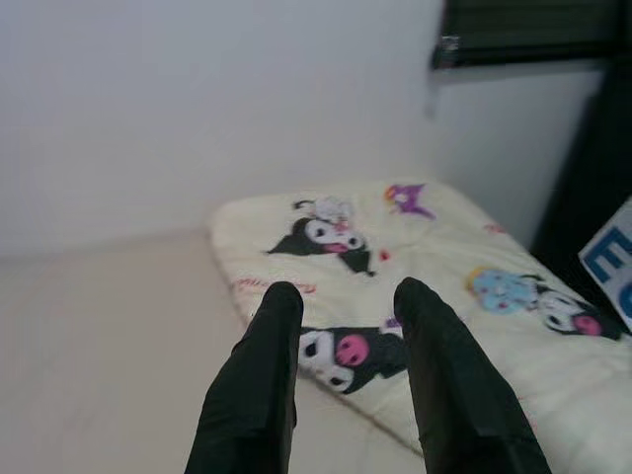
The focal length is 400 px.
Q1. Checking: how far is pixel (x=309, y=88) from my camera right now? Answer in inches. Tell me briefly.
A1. Close to 32.6 in.

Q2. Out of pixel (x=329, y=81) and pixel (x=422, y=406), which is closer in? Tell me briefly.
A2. Should be pixel (x=422, y=406).

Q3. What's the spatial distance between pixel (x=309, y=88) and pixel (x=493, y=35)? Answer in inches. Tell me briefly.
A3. 16.9 in or so.

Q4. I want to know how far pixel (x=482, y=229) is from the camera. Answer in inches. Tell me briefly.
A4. Roughly 34.7 in from the viewpoint.

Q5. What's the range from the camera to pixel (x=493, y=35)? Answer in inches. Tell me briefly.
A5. 34.7 in from the camera.

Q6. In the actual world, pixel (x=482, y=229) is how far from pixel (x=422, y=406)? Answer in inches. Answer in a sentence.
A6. They're about 34.3 in apart.

